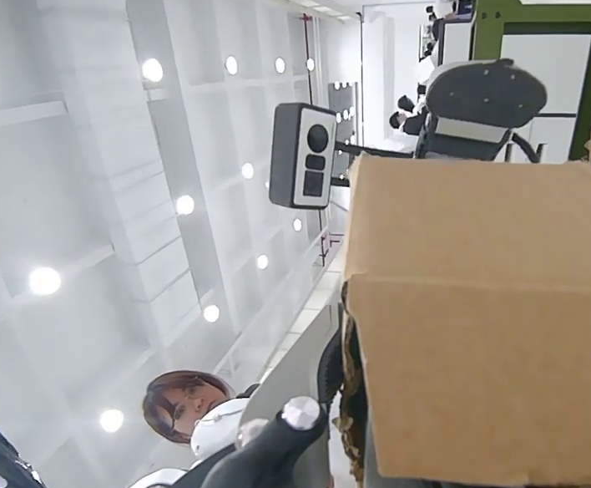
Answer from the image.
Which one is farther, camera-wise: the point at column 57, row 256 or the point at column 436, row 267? point at column 57, row 256
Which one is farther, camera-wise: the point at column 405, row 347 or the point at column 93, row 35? point at column 93, row 35
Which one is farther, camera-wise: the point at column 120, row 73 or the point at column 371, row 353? point at column 120, row 73
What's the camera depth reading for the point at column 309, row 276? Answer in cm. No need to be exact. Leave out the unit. 717
